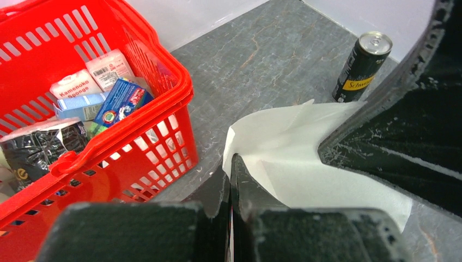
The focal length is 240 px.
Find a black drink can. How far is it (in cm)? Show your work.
Location: (362, 65)
Opposite edges: (347, 59), (374, 76)
Size in pixels = sqrt((374 - 347)**2 + (76 - 59)**2) = 32 px
Actual size ~ 5.5 cm
Distance = focal length * actual size / size in pixels = 240 * 5.5 / 32 = 41.2 cm
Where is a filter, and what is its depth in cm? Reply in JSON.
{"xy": [297, 150], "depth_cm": 15.0}
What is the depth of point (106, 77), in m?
0.465
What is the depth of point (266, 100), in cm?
52.6
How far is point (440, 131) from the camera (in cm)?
8.5
